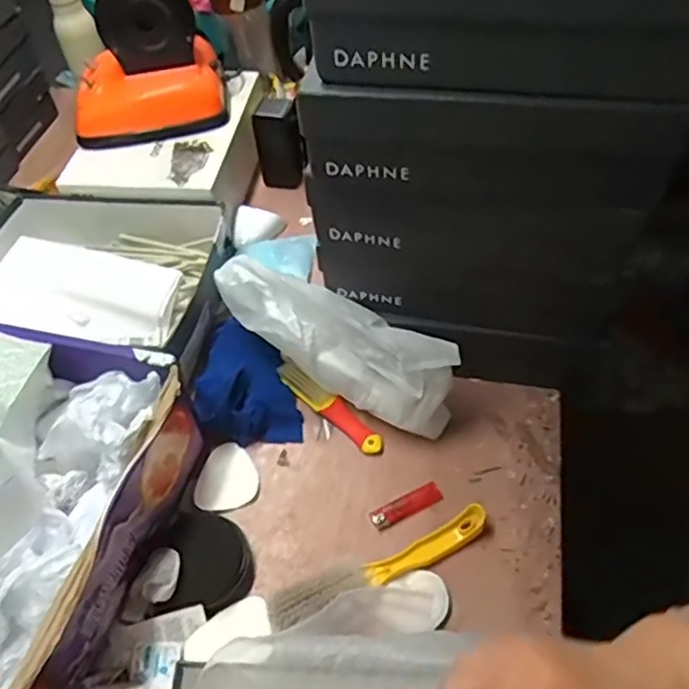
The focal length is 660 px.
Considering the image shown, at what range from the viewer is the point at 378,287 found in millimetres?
711

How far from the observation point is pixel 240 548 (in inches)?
25.80

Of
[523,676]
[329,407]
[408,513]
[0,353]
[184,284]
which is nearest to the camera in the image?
[523,676]

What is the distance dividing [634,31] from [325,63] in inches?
8.70

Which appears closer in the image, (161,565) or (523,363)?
(161,565)

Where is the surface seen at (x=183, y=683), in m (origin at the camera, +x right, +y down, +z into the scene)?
(-0.130, 0.274, 0.531)

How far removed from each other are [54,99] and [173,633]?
38.90 inches

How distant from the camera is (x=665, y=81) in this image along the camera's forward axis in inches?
18.97

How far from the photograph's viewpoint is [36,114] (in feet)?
3.75

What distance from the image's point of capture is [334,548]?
0.68 metres

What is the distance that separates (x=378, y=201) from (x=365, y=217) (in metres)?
0.03

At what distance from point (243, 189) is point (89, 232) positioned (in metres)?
0.22

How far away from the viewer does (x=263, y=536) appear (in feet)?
2.25

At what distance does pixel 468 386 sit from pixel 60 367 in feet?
1.49

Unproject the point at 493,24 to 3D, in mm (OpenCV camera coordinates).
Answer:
(104, -224, 459)

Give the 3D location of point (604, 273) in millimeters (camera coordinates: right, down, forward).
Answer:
(242, -66, 611)

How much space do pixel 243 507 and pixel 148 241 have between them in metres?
0.41

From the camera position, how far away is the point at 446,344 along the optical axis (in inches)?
25.95

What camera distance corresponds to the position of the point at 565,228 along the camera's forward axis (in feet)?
1.89

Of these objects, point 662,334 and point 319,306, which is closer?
point 319,306

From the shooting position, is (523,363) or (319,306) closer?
(319,306)

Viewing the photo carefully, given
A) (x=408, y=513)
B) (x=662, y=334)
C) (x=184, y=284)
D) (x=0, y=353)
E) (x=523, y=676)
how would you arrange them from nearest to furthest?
(x=523, y=676) < (x=0, y=353) < (x=408, y=513) < (x=184, y=284) < (x=662, y=334)

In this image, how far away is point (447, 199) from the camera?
1.886 feet
